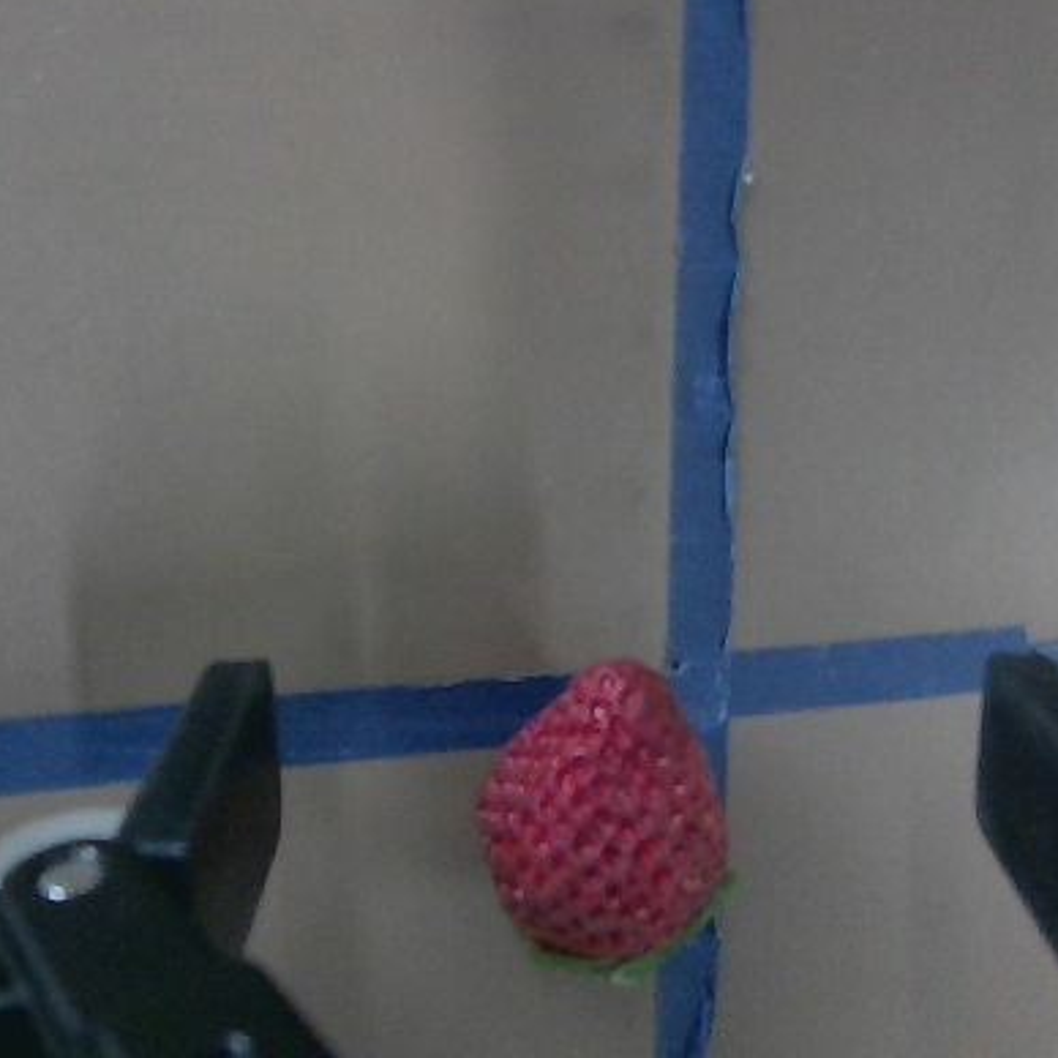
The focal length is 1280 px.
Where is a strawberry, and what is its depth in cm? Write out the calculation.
Position in the image: (601, 813)
Opposite edges: (560, 697), (649, 964)
Size in the image = √((649 − 560)² + (964 − 697)²) = 281 px
Actual size ≈ 3.3 cm
Distance from the camera = focal length × actual size / size in the image = 1280 × 3.3 / 281 = 15.0 cm
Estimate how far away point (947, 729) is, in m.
0.19
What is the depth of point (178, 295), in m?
0.15
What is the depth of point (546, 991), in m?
0.18
